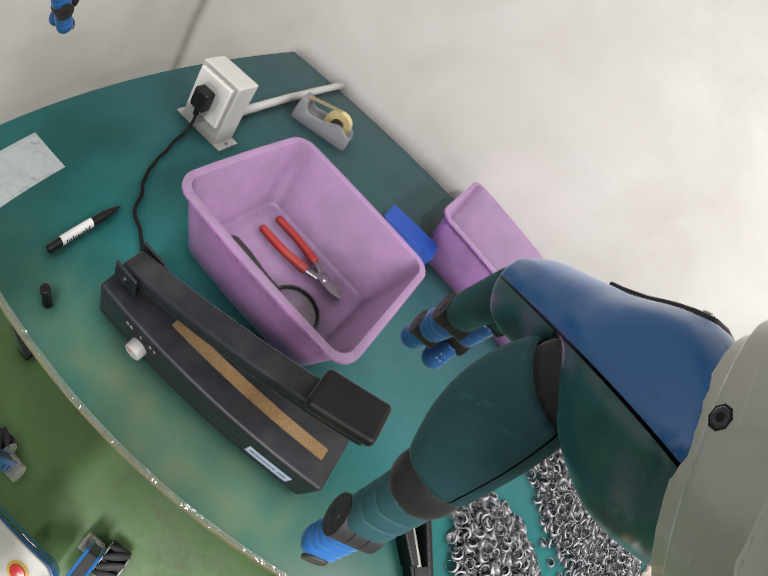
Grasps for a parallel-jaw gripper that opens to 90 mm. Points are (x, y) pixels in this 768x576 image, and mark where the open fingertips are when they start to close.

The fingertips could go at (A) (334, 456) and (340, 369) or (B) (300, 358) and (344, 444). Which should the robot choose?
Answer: A

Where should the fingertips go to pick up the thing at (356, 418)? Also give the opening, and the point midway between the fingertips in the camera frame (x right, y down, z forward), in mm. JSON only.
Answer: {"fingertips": [[317, 450], [356, 377]], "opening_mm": 89, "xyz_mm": [-42, 113, 348]}

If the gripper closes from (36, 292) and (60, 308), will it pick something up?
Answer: Yes

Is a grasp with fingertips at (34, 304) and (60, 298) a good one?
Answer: Yes

